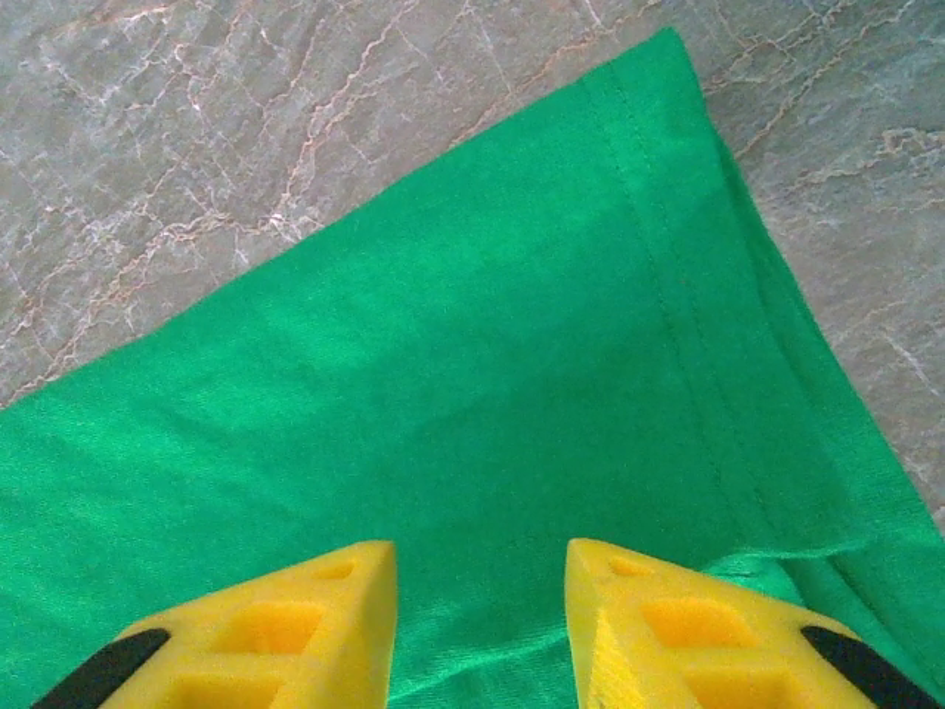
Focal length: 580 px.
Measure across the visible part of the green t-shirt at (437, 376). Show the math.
True size ≈ 20.7 cm
Endpoints: (41, 392), (833, 361)
Apparent size = √((833 − 41)² + (392 − 361)²) = 793 px
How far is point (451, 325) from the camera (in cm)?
13.9
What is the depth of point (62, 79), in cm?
17.1
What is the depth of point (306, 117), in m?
0.152
